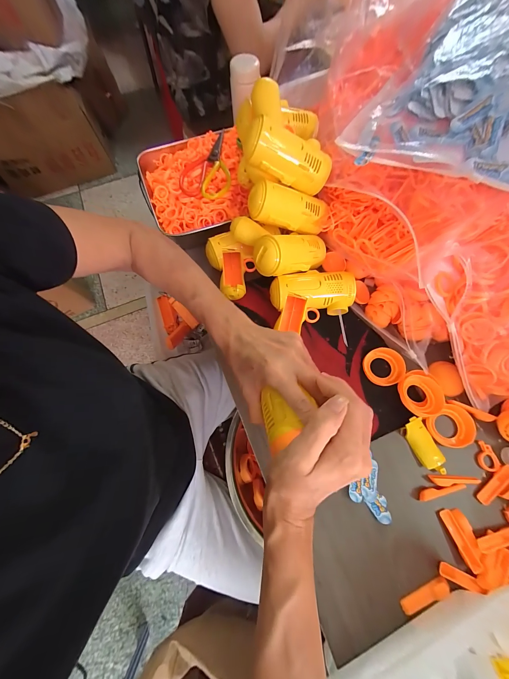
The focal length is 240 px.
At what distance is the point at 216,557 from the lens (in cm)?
41.8

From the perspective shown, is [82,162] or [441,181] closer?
[441,181]

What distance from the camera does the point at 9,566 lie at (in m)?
0.13

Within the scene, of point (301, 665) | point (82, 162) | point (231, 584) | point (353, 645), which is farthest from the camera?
point (82, 162)

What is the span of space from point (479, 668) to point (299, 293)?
0.43 metres

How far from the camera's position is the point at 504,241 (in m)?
0.32

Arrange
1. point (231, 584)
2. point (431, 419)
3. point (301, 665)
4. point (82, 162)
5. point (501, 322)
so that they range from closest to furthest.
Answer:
point (301, 665) → point (501, 322) → point (431, 419) → point (231, 584) → point (82, 162)

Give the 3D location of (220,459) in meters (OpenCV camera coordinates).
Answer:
(-0.073, 0.262, 0.529)

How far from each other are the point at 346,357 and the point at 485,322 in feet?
0.59

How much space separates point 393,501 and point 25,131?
6.314 feet

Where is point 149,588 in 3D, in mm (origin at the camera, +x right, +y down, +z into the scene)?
(-358, 847, 828)

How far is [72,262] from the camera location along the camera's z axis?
0.807 ft

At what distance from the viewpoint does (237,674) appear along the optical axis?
363 millimetres

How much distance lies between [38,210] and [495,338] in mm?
540

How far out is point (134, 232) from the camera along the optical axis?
31.0 cm

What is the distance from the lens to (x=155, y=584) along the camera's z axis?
83.1 centimetres

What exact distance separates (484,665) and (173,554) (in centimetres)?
39.4

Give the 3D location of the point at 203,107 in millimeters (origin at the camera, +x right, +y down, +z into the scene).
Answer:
(-180, -817, 854)

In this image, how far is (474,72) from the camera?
274 millimetres

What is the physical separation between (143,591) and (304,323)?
108.0 cm

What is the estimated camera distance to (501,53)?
26.4 centimetres

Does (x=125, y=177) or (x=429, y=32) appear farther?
(x=125, y=177)

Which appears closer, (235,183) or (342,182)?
(342,182)
